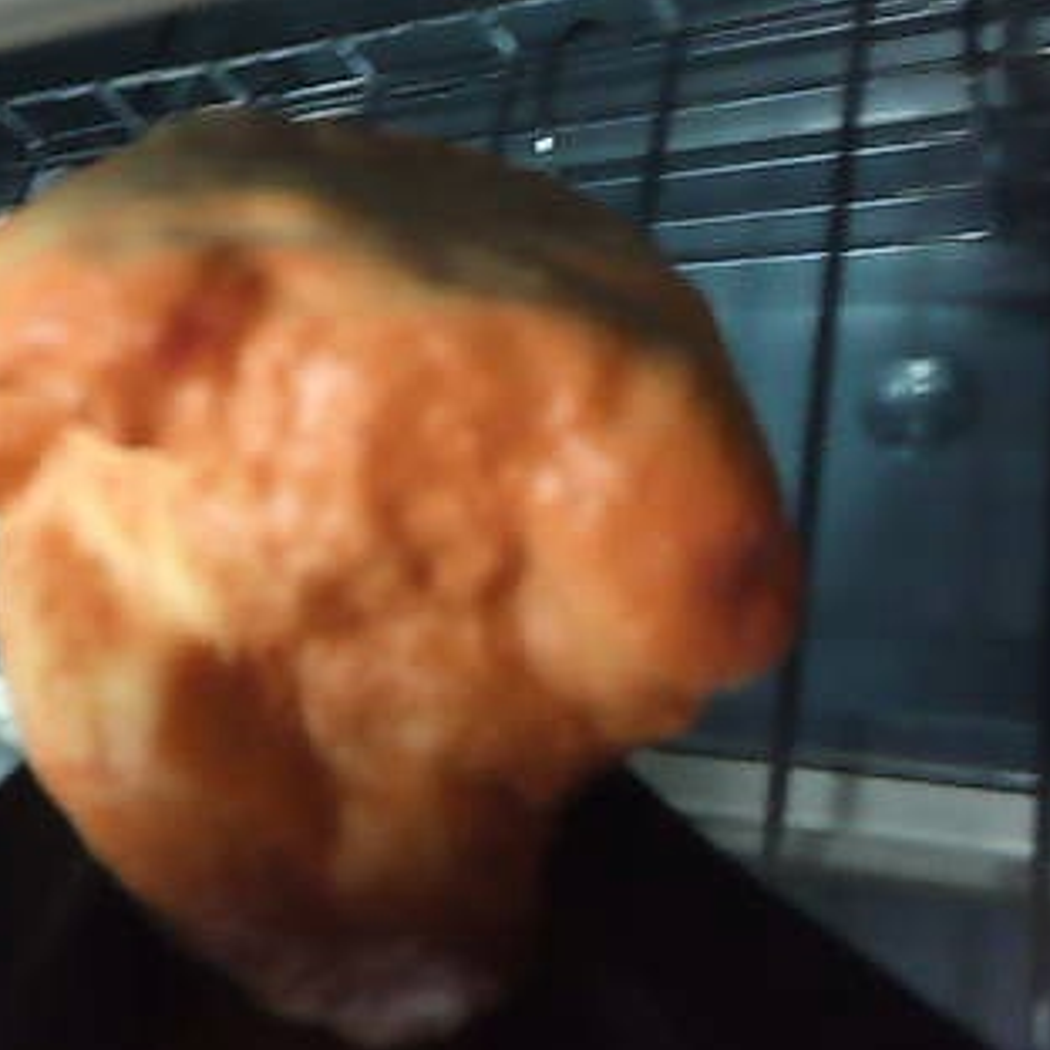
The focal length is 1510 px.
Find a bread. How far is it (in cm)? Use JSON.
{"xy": [351, 587], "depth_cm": 7.5}
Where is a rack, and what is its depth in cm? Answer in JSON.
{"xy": [890, 183], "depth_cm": 22.4}
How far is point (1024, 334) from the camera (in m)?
0.21
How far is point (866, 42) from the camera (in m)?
0.21
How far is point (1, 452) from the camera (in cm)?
7.9
